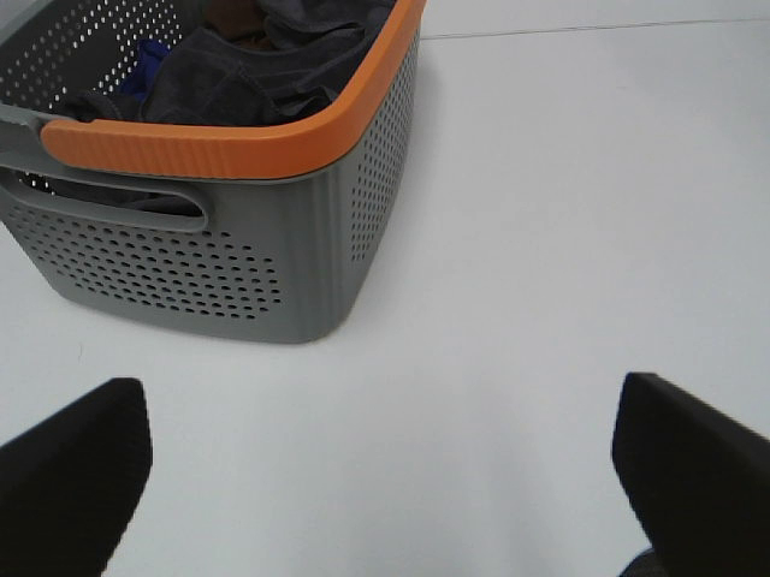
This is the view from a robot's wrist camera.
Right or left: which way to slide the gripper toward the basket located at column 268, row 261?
left
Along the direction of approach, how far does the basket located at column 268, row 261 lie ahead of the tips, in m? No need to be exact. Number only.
0.22
